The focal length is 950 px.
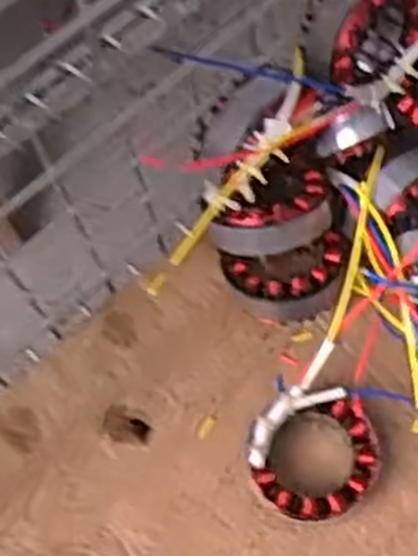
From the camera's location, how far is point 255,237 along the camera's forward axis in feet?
1.985

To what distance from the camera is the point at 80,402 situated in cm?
66.5

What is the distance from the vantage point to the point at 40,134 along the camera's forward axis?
48.5cm

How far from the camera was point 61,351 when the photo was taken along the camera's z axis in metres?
0.670

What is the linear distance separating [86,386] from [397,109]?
286 mm

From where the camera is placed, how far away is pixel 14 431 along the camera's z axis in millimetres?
654

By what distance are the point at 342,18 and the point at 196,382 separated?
0.270 m

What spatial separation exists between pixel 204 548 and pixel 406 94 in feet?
1.088

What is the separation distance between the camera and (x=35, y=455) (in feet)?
2.155

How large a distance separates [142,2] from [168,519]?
34.7cm

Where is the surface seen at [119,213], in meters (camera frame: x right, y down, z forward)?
(-0.058, -0.042, 0.616)

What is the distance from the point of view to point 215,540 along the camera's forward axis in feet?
2.114

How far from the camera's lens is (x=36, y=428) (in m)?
0.658

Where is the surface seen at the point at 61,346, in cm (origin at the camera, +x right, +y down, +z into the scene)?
(-10.4, 4.8, 67.3)

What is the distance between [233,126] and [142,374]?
0.633ft

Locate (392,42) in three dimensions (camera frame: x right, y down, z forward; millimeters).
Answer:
(121, -156, 619)

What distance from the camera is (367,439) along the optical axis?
0.626 metres

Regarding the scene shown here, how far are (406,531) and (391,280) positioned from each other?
0.566 feet
